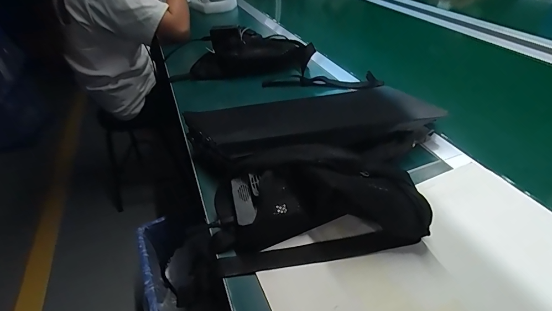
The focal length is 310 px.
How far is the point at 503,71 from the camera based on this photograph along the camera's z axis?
86.2cm

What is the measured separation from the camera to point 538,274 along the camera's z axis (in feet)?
1.058

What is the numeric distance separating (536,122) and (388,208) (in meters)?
0.723

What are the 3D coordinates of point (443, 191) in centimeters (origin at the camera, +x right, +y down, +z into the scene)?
(22.2, 4.8, 41.1)

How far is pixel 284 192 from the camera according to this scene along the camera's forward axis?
1.201ft

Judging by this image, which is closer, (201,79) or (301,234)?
(301,234)

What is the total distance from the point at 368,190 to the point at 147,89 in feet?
3.117

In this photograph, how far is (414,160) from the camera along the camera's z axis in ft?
1.523

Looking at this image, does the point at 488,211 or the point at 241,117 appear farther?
the point at 241,117

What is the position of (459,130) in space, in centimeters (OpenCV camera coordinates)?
(58.0, -7.8, 97.7)

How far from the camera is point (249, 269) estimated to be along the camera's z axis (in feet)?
1.133

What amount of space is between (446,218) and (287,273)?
0.674 feet

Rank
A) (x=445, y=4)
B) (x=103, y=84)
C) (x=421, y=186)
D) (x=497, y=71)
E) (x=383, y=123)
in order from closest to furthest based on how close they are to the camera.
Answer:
1. (x=421, y=186)
2. (x=383, y=123)
3. (x=497, y=71)
4. (x=103, y=84)
5. (x=445, y=4)

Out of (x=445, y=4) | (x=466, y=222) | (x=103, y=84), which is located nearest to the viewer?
(x=466, y=222)

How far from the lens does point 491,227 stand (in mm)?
369

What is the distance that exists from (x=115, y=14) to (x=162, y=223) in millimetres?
673

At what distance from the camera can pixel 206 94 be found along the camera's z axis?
2.353 ft

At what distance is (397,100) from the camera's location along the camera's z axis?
47.4cm

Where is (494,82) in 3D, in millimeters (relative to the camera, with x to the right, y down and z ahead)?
(624, -209, 884)

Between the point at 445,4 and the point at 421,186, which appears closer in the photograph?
the point at 421,186

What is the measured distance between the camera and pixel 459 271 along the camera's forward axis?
32.6cm

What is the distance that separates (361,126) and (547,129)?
0.661 meters

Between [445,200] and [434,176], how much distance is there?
47mm
